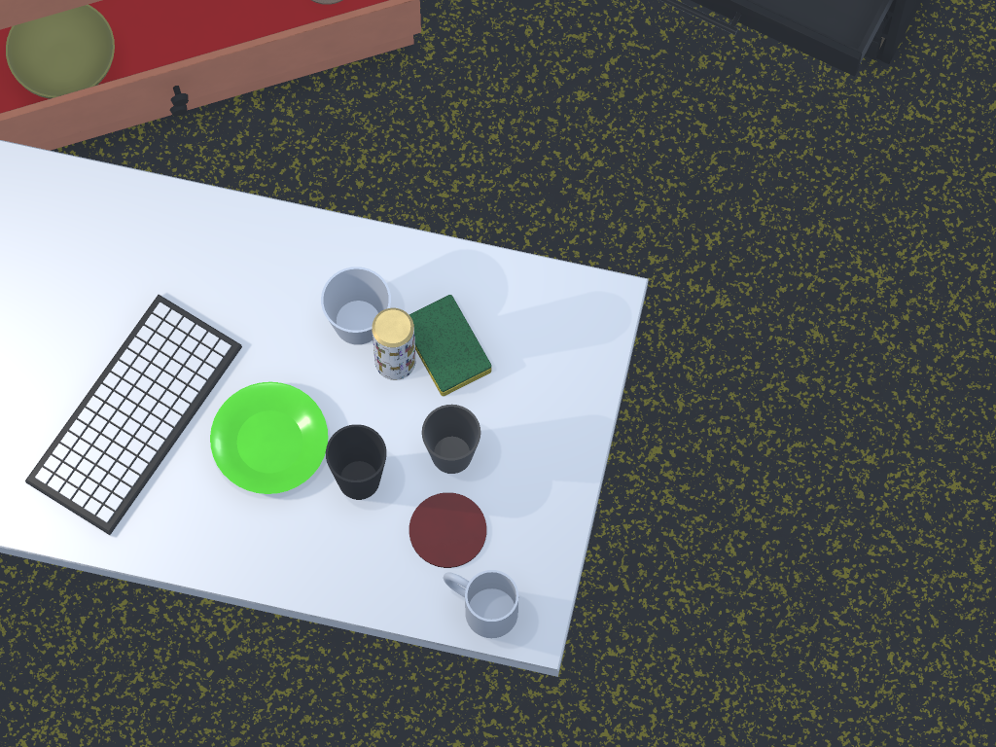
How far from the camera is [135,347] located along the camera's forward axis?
458.2 centimetres

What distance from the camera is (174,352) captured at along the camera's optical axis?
458.3 centimetres

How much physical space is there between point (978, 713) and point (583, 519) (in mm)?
1105

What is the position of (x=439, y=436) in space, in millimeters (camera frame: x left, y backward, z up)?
(75, -4543, -80)

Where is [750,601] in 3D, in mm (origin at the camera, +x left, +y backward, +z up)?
(-386, -5436, -349)

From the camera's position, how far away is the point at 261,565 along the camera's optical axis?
4505 mm

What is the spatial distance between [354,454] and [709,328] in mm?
1187

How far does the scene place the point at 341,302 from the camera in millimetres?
4606

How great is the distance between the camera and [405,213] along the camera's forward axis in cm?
564.3

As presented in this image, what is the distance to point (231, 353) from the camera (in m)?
4.58

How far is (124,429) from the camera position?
4546 millimetres

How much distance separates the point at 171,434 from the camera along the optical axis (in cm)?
454.7

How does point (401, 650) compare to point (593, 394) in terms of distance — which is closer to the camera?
point (593, 394)

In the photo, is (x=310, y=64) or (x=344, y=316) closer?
(x=344, y=316)

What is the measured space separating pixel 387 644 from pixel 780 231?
914 mm

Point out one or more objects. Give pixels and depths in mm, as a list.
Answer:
- coaster (447, 530): 4516 mm
- can (394, 343): 4461 mm

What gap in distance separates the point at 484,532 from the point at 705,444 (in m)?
1.06
